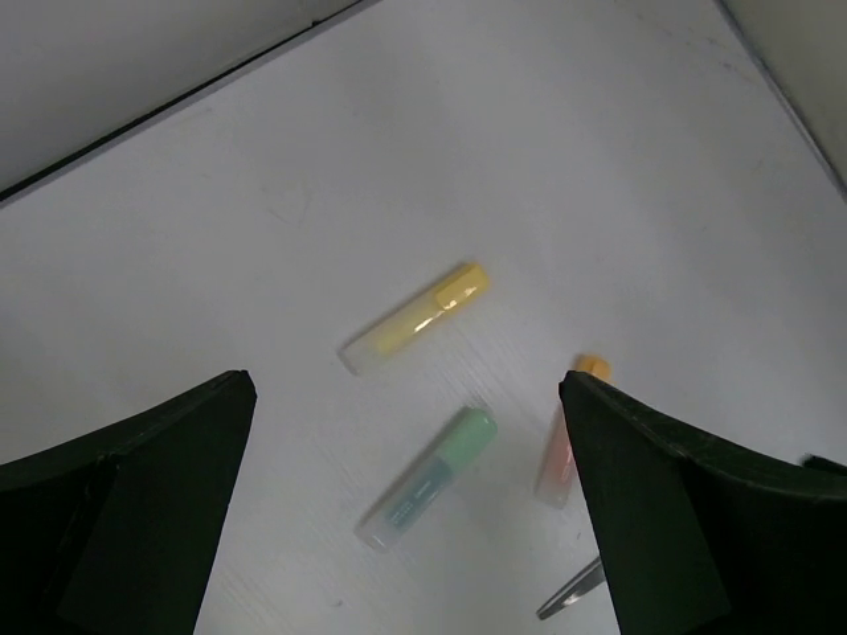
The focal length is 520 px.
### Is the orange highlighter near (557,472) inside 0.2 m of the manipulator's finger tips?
Nope.

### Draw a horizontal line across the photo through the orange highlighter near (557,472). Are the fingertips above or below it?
In the photo, the fingertips are above the orange highlighter near (557,472).

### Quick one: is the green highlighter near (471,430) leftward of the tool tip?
Nope.

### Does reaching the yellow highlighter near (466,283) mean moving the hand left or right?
I'd say right.

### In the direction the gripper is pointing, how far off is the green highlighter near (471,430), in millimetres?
I'd say 89 mm.

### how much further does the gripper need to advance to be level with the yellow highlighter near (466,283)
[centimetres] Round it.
Approx. 18 cm.

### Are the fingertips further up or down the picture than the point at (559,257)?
The fingertips are further down in the picture.

